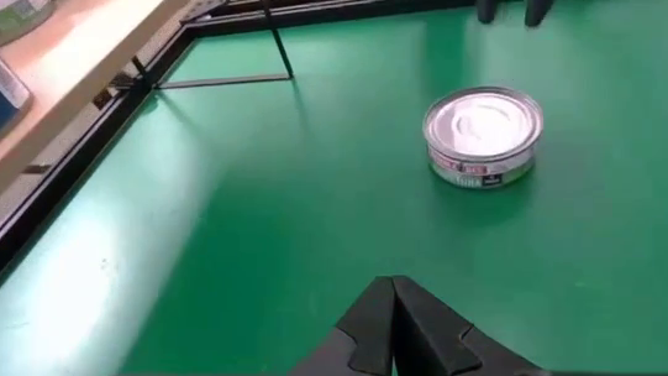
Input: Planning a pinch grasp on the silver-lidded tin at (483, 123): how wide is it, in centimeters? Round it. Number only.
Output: 8
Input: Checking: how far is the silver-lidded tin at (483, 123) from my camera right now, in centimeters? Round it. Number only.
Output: 30
